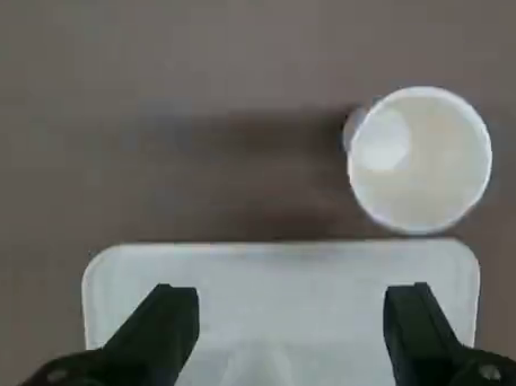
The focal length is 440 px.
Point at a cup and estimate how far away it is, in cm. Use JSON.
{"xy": [417, 146], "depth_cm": 31.6}
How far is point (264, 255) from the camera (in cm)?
33.6
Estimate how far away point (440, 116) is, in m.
0.26
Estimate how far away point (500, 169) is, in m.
0.35
